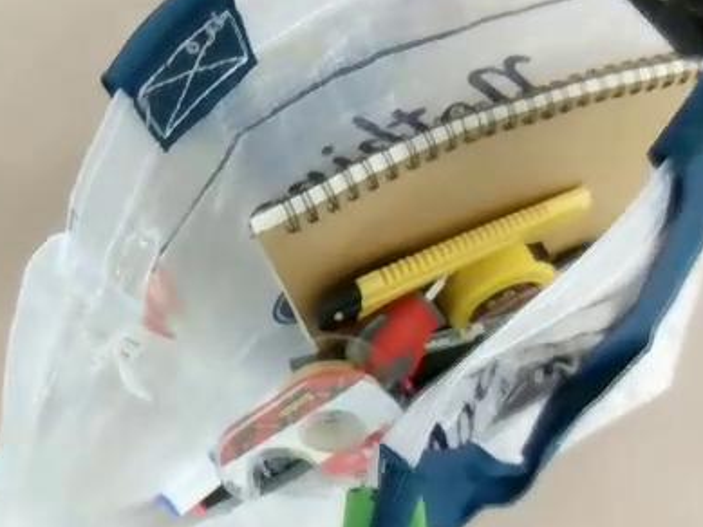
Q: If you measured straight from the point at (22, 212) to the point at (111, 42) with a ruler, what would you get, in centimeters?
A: 11.0
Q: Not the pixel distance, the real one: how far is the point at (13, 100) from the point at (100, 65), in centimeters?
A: 5.4
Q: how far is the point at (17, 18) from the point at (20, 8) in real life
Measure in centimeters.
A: 0.8
